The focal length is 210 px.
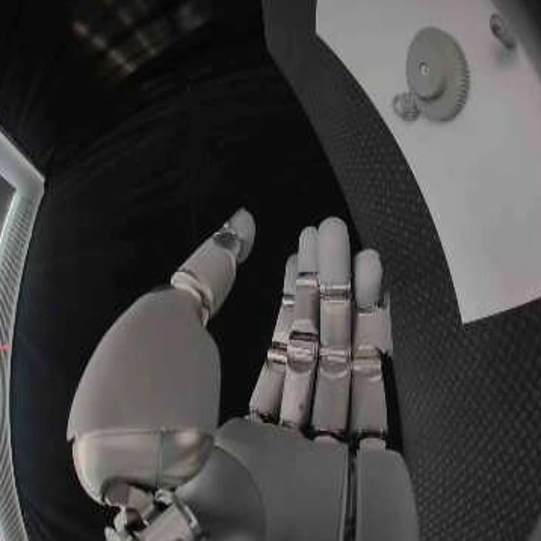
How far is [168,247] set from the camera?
701 millimetres

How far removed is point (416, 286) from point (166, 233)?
0.773 metres

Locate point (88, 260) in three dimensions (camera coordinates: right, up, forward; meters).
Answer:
(-0.827, 0.064, 0.706)

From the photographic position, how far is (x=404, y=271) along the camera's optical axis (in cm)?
21.9

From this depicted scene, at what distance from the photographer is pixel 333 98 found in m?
0.288

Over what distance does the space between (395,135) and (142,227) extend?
0.859m

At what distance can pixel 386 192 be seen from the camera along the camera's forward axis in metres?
0.229

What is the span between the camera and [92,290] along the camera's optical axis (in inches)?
25.83

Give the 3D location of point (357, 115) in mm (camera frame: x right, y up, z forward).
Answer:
(121, 169, 244)

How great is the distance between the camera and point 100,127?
976 mm

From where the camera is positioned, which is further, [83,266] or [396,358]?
[83,266]

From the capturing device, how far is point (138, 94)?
98.4 centimetres

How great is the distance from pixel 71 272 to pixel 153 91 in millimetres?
1014

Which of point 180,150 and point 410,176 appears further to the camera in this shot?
point 180,150

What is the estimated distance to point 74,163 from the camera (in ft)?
3.151

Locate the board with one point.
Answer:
[523, 166]

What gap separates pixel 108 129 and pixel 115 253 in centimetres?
88.9

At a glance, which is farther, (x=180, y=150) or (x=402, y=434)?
(x=180, y=150)
